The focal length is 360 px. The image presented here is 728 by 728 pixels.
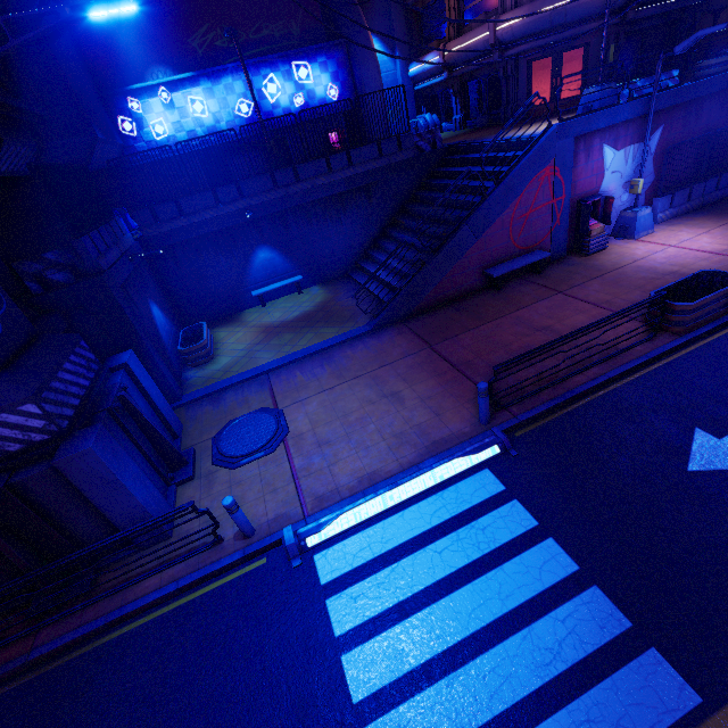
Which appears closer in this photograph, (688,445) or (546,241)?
(688,445)

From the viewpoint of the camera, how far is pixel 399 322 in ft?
42.9

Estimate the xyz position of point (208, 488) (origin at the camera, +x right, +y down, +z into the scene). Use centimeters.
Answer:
(-360, 289, 844)

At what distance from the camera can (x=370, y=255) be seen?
1759 centimetres

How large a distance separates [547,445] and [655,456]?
1.80 m

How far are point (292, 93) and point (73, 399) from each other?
19.8m

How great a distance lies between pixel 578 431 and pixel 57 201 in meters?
13.8

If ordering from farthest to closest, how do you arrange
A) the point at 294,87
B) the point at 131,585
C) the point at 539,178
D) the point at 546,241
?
the point at 294,87
the point at 546,241
the point at 539,178
the point at 131,585

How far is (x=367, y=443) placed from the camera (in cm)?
848

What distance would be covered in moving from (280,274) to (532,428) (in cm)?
1332

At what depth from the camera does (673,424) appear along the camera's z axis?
23.8 feet

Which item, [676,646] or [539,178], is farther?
[539,178]

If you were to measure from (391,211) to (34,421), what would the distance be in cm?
1599

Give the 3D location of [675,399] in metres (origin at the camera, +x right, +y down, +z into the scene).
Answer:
(6.63, 0.76, 7.76)

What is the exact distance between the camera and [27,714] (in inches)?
221

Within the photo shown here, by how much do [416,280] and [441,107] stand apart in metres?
21.2

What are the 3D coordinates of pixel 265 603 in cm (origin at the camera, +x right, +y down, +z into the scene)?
(-167, 407, 619)

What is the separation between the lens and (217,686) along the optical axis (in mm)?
5359

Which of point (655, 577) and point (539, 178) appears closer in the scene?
point (655, 577)

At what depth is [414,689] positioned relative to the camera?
4.83m

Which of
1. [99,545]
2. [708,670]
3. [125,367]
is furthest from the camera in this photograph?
[125,367]

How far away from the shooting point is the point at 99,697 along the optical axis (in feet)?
18.3

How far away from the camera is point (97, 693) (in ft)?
18.5
